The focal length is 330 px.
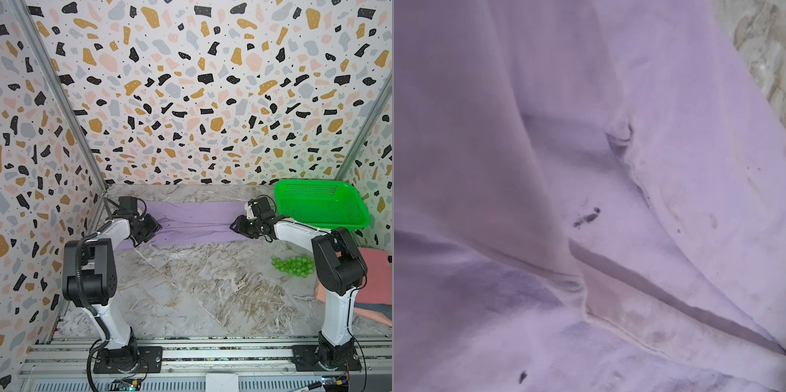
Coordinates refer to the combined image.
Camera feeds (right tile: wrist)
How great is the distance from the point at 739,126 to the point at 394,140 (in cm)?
21.8

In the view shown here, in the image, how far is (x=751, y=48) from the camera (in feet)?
0.81

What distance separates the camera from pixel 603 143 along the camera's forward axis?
16.4 cm

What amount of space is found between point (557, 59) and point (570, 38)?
0.01 meters

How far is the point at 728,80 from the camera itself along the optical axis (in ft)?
0.76

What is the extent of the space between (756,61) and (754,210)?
98mm

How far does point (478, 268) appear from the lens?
130 millimetres

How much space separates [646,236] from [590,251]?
0.136ft

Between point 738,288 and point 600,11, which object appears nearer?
point 600,11

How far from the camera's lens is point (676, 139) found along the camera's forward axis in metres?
0.20

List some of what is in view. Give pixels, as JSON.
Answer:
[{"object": "lavender t-shirt", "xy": [394, 185]}]

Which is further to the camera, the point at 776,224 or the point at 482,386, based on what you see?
the point at 776,224

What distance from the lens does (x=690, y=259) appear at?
22.2 centimetres

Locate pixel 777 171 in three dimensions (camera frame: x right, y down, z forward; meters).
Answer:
(0.147, -0.016, 0.289)

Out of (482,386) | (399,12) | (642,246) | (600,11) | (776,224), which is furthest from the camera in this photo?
(776,224)

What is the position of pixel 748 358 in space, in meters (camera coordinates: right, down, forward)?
(0.135, 0.132, 0.290)

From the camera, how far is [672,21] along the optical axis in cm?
18.9

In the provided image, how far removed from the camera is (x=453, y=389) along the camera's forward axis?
126mm
